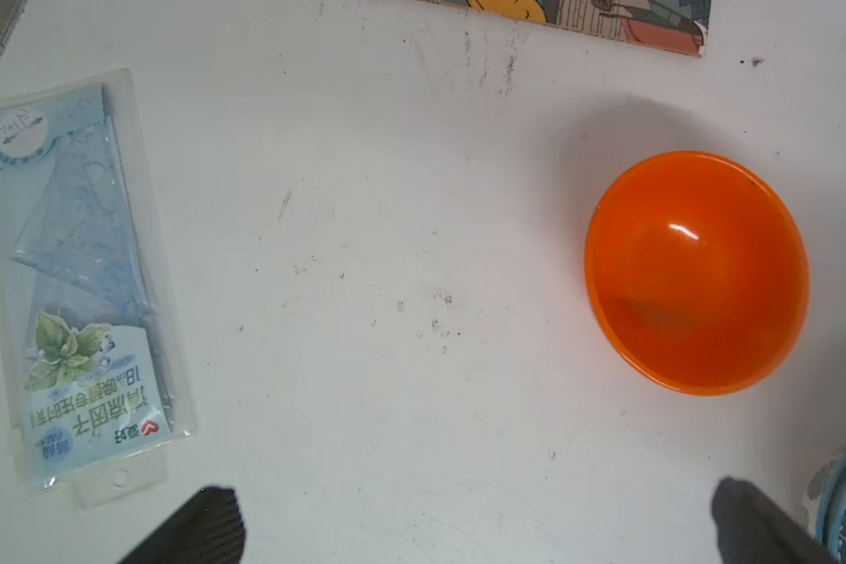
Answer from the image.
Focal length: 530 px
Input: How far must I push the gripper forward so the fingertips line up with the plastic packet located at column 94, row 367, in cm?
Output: 15.2 cm.
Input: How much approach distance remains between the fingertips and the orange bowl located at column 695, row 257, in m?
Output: 0.196 m.
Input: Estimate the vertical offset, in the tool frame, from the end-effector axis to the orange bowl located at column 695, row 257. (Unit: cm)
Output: 7.1 cm down.
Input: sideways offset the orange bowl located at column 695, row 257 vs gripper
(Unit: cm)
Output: 12.3 cm to the right.
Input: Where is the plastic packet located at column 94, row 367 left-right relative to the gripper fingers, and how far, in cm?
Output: 20.4 cm to the left.
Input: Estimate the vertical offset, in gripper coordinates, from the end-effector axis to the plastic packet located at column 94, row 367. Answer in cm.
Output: 10.8 cm down.
